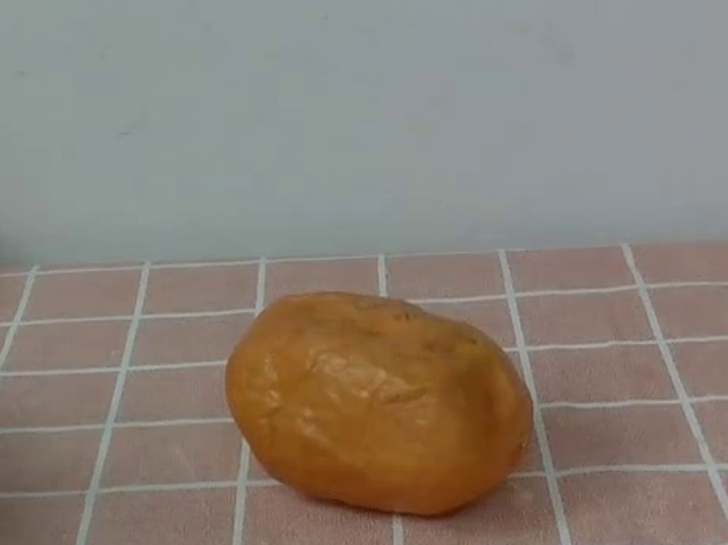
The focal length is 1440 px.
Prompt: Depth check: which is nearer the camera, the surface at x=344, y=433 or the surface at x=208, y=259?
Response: the surface at x=344, y=433

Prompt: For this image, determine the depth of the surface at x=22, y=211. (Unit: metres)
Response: 0.596 meters

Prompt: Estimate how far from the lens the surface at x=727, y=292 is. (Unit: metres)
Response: 0.542 meters

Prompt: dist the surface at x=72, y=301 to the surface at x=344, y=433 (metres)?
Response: 0.195 meters

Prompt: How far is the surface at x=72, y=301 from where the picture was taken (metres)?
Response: 0.563 meters

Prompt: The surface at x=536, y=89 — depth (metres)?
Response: 0.564 meters

